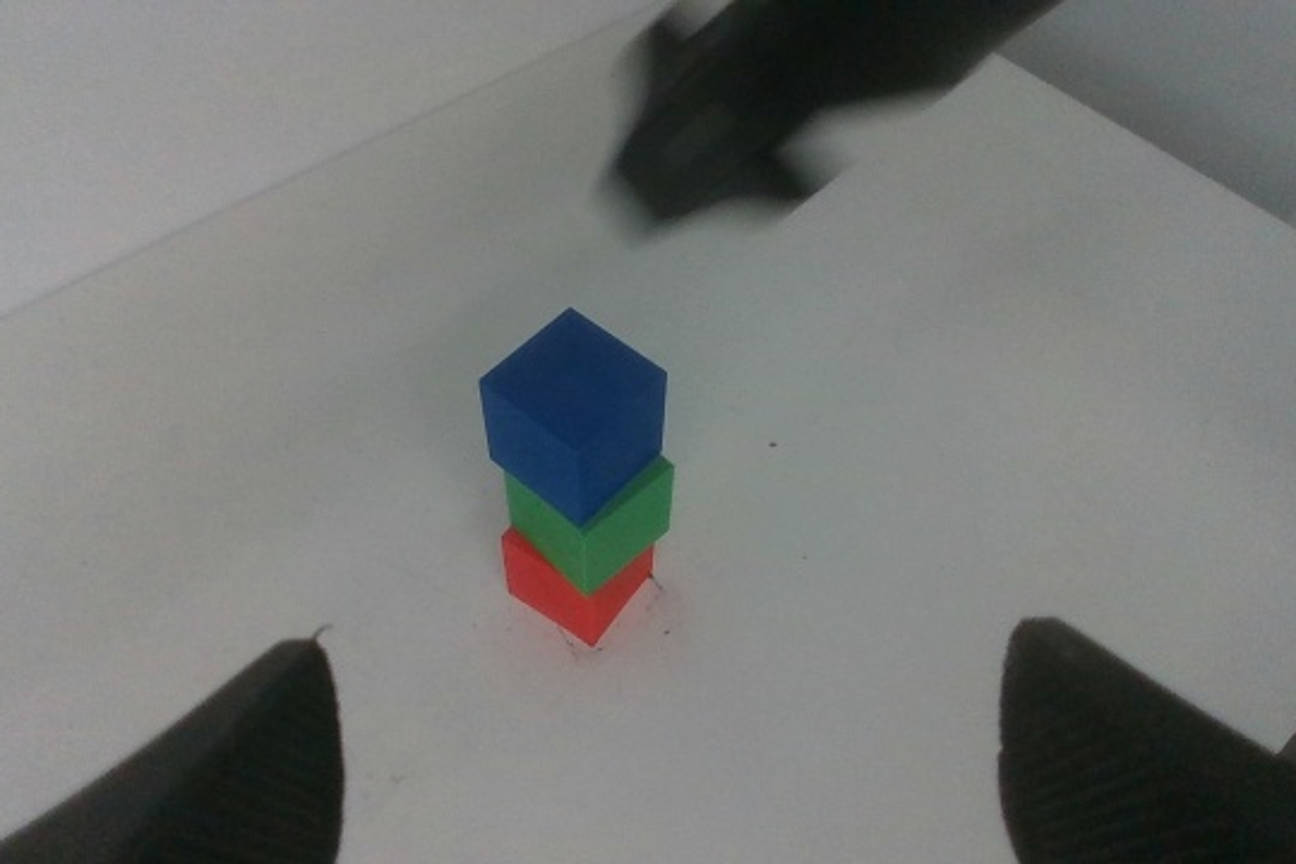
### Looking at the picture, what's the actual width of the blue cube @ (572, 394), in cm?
7.1 cm

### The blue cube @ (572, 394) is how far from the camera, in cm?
39.8 cm

